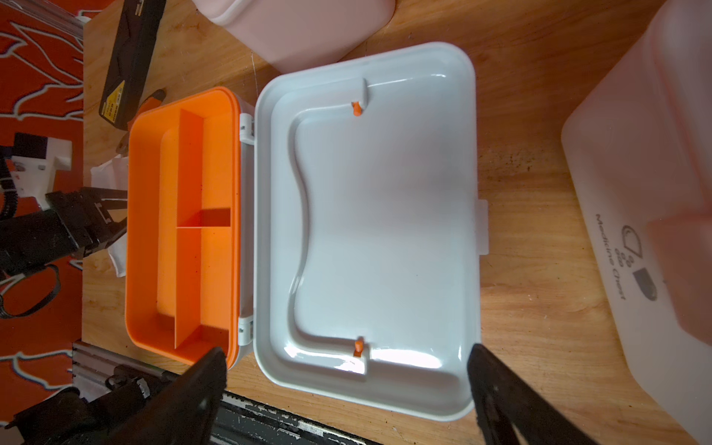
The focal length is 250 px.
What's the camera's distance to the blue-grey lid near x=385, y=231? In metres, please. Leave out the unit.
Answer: 0.187
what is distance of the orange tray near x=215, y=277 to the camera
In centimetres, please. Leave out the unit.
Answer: 23.7
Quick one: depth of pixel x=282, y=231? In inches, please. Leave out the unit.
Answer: 8.2
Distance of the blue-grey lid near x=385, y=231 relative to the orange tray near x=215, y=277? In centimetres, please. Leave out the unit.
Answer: 16.7
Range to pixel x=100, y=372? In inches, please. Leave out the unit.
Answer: 21.1
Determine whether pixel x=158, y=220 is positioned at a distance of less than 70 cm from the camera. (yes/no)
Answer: yes
